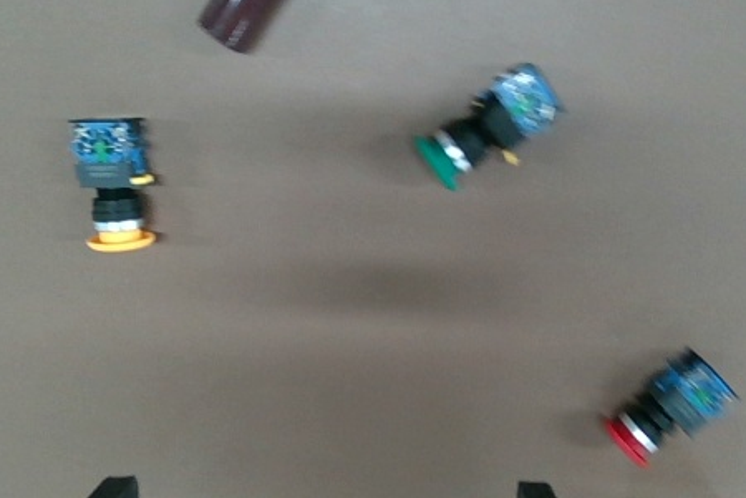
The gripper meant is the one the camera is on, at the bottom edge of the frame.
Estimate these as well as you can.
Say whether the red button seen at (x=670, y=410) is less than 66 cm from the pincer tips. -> Yes.
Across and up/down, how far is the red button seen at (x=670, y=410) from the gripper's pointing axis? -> Right by 20.2 cm, down by 6.4 cm.
